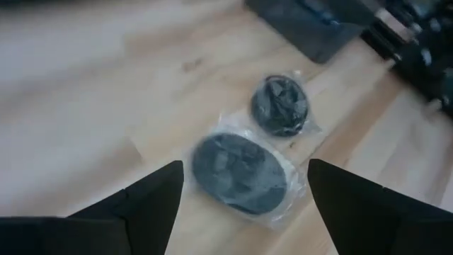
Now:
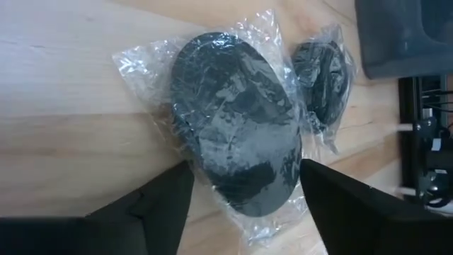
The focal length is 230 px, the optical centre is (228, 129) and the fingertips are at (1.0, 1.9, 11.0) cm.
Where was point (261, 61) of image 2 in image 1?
[230, 138]
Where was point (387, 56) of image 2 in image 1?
[321, 45]
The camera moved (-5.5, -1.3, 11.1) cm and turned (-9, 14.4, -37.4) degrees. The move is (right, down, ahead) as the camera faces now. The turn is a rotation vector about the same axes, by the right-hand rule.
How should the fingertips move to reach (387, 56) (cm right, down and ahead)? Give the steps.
Match in image 1: (321, 45)
Lens distortion: small
Without the rotation = (321, 45) rotated by (9, -14.4, 37.4) degrees = (306, 69)
Shift in x = 306 - 387 = -81 px
Pixels from centre = 306 - 228 = 78 px
Depth = (focal length * move right - pixels from centre * move ahead) / shift = (230 * (-5.5) - 78 * 11.1) / (-81) = (-1265 - 865.8) / (-81) = -2130.8 / (-81) = 26.3 cm
Right of the camera: about 18.5 cm
Down from the camera: about -8.5 cm
From the fingertips = (right, down, depth) - fingertips = (18.5, -8.5, 26.3) - (1.0, 1.9, 11.0) = (17.5, -10.4, 15.3) cm
Between the fingers? no
